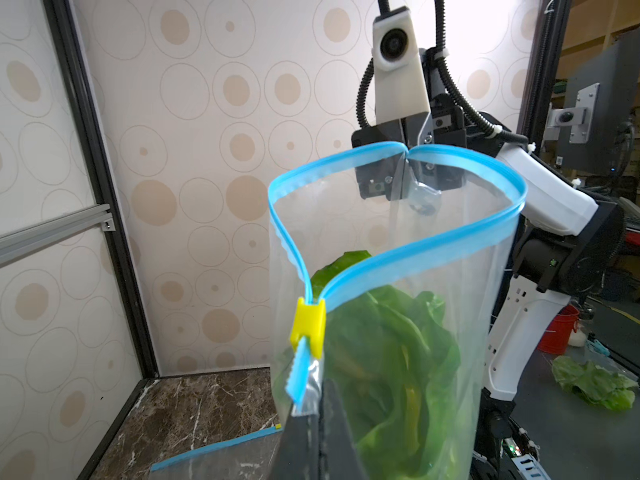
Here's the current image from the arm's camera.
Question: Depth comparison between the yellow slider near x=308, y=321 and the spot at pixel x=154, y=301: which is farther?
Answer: The spot at pixel x=154, y=301.

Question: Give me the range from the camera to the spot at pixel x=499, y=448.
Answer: 49 cm.

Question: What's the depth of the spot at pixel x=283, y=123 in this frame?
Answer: 62 cm.

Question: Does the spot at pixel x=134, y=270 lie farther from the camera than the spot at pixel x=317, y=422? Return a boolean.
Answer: True

